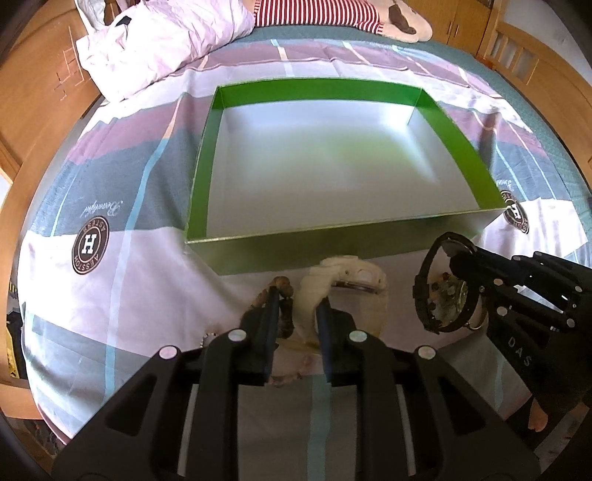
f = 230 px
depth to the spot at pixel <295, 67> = 0.382 m.
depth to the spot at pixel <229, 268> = 0.176 m.
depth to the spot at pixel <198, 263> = 0.197 m.
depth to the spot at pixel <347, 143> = 0.268 m.
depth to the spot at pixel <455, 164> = 0.213 m.
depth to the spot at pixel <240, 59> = 0.412 m.
